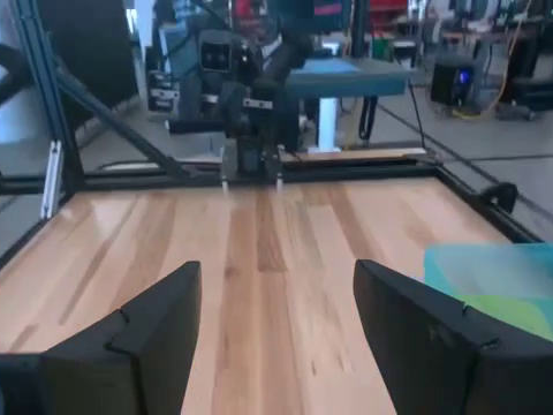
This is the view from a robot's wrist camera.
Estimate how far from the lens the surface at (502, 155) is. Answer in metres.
The distance from the camera to the surface at (502, 155) is 3.437 m.
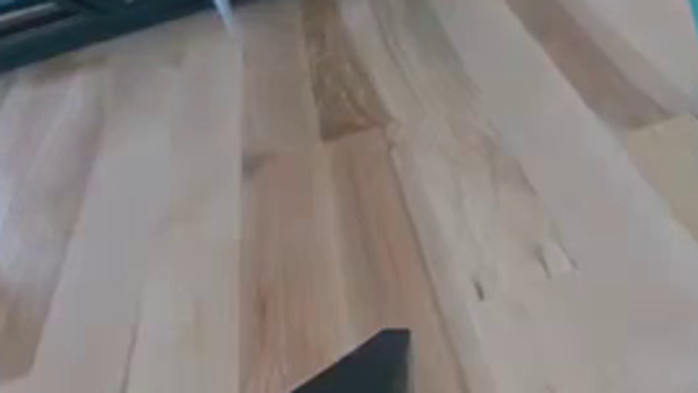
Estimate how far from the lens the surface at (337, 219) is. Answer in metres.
The distance from the camera to the surface at (337, 219) is 0.390 m.
